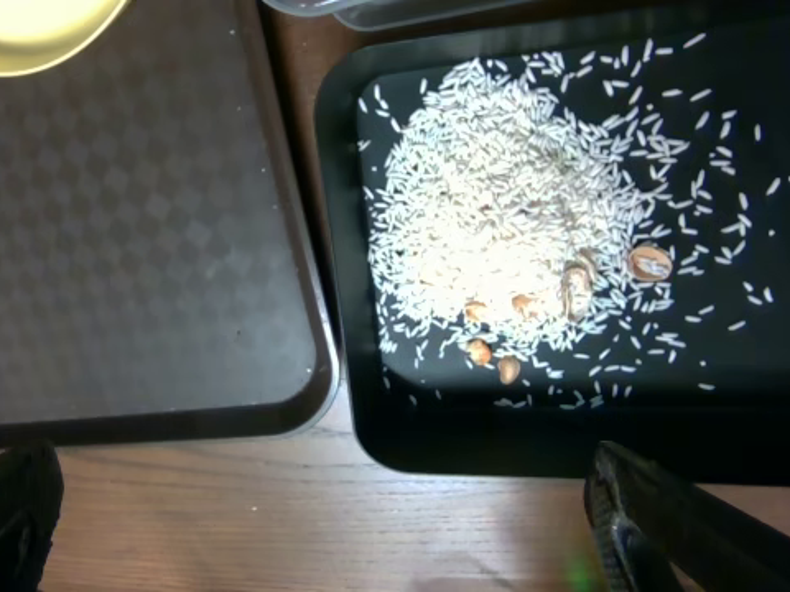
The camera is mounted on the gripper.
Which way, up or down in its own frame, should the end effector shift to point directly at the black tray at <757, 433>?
Down.
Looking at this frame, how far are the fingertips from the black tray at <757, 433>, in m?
About 0.249 m.
